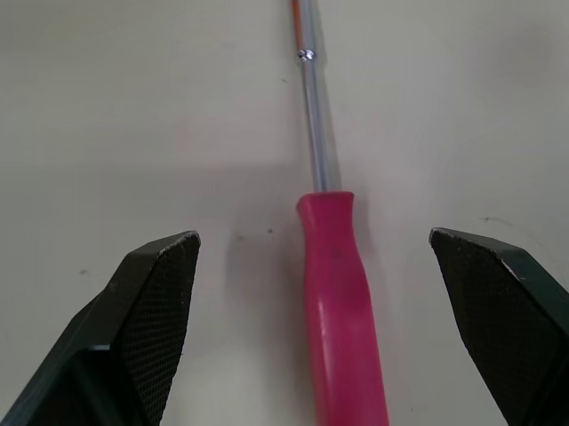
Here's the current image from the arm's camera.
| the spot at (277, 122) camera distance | 134 mm |
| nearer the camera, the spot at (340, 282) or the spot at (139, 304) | the spot at (139, 304) |
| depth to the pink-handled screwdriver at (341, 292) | 107 mm |
